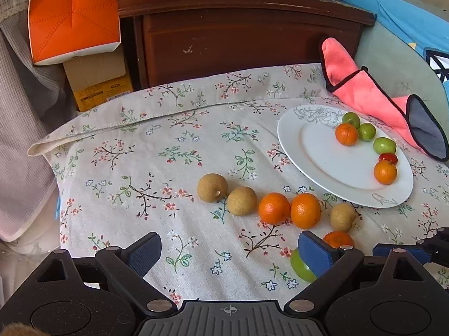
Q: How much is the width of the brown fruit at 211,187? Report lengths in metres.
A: 0.029 metres
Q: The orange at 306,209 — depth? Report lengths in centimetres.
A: 20.7 centimetres
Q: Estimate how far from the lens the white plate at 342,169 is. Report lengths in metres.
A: 0.278 metres
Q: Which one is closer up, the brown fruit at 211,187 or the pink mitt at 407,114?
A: the brown fruit
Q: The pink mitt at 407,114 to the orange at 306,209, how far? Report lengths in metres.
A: 0.344 metres
